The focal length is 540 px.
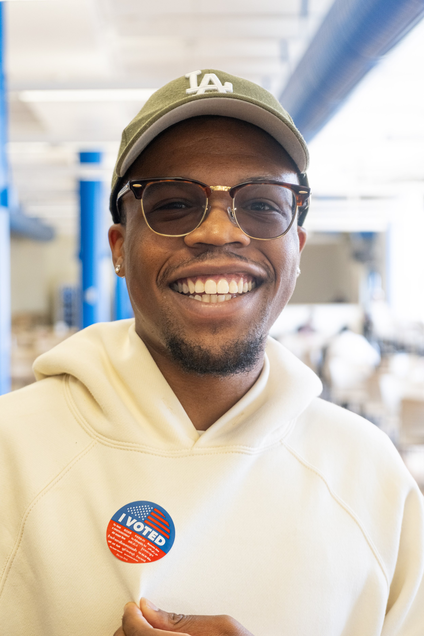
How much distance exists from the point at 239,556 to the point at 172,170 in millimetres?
860

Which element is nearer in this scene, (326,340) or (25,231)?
(326,340)

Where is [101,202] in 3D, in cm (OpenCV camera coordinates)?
(-215, -226, 1048)

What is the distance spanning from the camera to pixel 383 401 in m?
6.37

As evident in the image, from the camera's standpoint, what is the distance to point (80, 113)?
756cm

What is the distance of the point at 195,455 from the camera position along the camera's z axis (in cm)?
122

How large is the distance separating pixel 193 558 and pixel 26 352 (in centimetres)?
901

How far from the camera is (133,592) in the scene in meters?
1.06

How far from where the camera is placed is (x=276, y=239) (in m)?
1.26

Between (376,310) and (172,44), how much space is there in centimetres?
889

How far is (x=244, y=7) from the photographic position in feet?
18.8

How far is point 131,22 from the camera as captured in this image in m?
6.02

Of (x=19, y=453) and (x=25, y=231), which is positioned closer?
(x=19, y=453)

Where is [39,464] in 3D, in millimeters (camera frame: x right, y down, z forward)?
(-372, 315, 1160)

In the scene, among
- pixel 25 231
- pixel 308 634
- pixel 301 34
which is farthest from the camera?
pixel 25 231

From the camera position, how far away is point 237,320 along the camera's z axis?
1.23 meters

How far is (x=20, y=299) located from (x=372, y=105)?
17.4 m

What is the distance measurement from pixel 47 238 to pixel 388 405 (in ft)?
53.7

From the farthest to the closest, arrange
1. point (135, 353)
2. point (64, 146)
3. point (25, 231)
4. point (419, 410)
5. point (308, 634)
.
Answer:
point (25, 231) → point (64, 146) → point (419, 410) → point (135, 353) → point (308, 634)

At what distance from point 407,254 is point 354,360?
9.15 m

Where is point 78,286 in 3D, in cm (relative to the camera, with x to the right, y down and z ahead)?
(-264, -63, 1067)

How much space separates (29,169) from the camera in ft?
35.9
